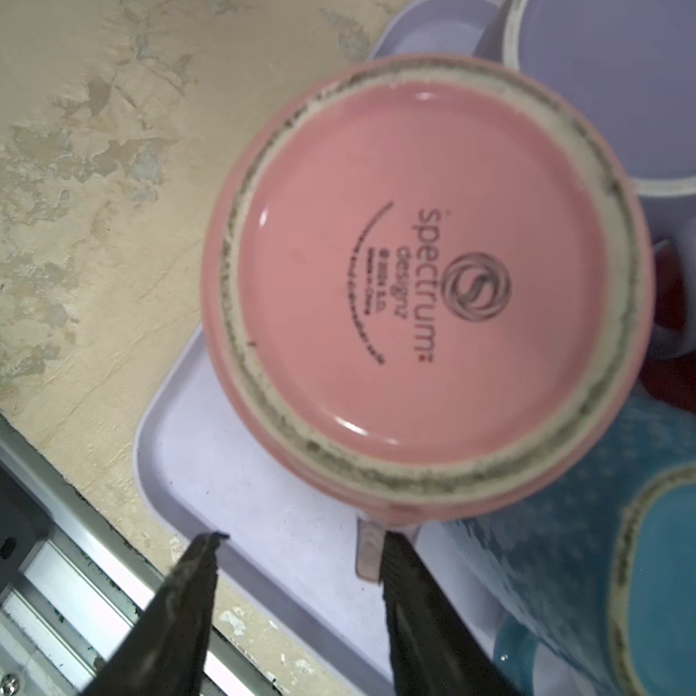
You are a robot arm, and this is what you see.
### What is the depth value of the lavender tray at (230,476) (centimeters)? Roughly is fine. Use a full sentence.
The depth of the lavender tray at (230,476) is 19 cm.

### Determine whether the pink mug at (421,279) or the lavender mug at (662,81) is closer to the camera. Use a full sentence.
Looking at the pink mug at (421,279) and the lavender mug at (662,81), the camera sits closer to the pink mug.

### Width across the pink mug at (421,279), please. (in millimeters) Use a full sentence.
The width across the pink mug at (421,279) works out to 79 mm.

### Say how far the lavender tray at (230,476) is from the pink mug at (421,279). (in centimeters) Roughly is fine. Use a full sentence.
The distance from the lavender tray at (230,476) to the pink mug at (421,279) is 15 cm.

